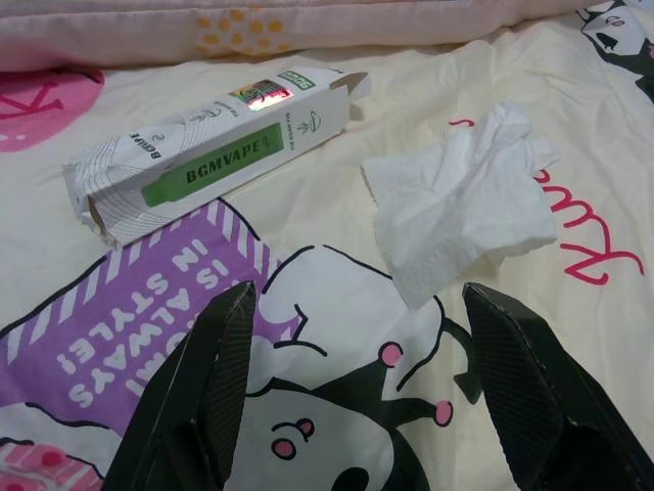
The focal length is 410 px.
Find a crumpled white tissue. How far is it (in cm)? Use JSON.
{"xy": [460, 199], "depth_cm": 18.5}
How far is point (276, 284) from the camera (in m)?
0.193
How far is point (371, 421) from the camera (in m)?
0.182
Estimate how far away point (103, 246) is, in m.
0.182
